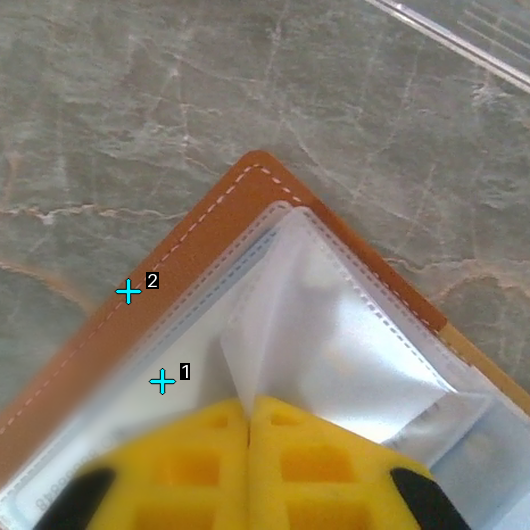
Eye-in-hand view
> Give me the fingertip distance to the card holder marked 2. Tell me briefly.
Approximately 4.2cm.
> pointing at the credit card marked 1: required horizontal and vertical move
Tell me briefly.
Needs 2.1cm to the left and 0.1cm up to point at the credit card marked 1.
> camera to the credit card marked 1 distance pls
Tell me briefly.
It's 10.2cm away.
